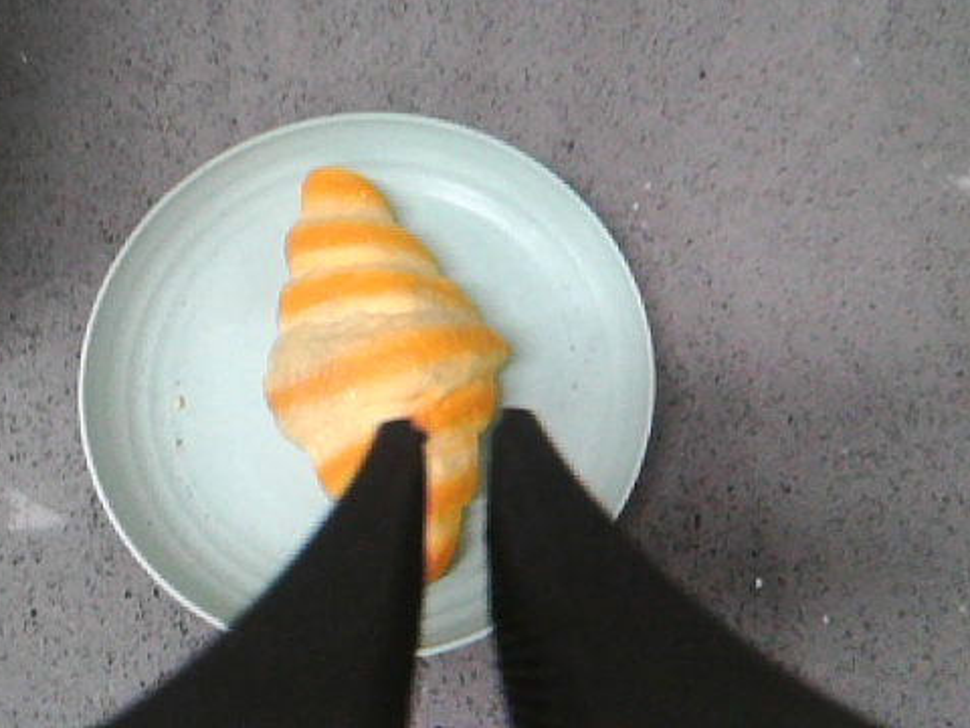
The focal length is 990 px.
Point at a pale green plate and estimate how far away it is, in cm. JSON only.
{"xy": [205, 490], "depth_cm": 35.0}
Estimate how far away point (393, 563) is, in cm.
9.0
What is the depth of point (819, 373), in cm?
38.4
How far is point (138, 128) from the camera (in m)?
0.420
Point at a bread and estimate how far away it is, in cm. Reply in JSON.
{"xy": [380, 342], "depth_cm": 32.6}
